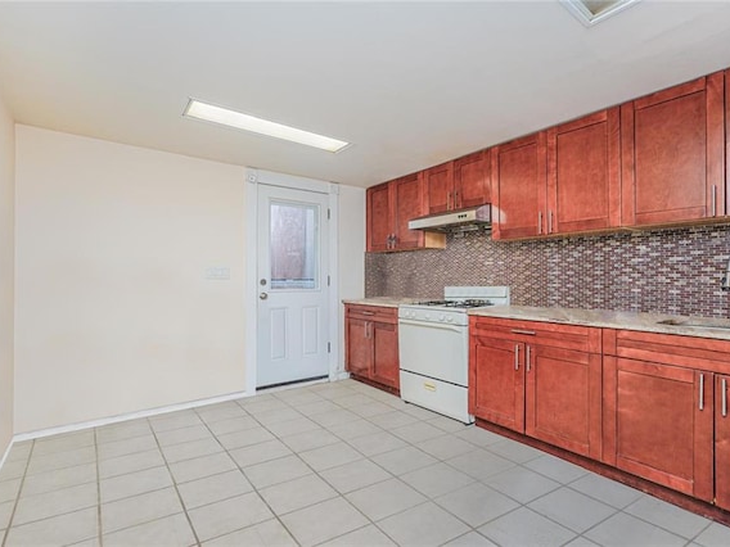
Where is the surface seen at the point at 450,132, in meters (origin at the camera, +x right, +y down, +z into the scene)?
(0.64, -1.05, 3.00)

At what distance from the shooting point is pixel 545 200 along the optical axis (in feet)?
9.53

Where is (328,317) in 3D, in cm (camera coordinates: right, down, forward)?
(-41, 50, 452)

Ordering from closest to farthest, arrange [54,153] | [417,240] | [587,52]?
[587,52] < [54,153] < [417,240]

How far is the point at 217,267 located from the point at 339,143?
1600mm

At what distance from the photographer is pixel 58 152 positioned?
2.97 m

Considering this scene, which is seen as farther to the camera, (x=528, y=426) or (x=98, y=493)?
(x=528, y=426)

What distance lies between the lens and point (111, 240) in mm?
3188

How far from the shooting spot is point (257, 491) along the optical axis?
2.15 meters

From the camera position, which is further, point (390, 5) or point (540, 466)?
point (540, 466)

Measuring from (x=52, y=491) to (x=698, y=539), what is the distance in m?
3.15

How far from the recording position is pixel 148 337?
11.0ft

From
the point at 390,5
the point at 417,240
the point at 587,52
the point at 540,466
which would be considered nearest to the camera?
the point at 390,5

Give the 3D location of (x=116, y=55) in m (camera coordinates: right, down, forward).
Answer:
(-1.21, -1.06, 1.95)

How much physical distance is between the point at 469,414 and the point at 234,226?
2.66 m

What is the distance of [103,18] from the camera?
5.51 ft

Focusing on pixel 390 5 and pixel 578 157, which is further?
pixel 578 157

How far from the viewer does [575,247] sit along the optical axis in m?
3.01

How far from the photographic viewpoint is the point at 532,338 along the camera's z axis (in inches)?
103

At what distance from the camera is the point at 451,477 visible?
229 cm

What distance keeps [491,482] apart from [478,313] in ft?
3.77

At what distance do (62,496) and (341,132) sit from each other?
110 inches

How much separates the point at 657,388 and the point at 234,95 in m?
2.82
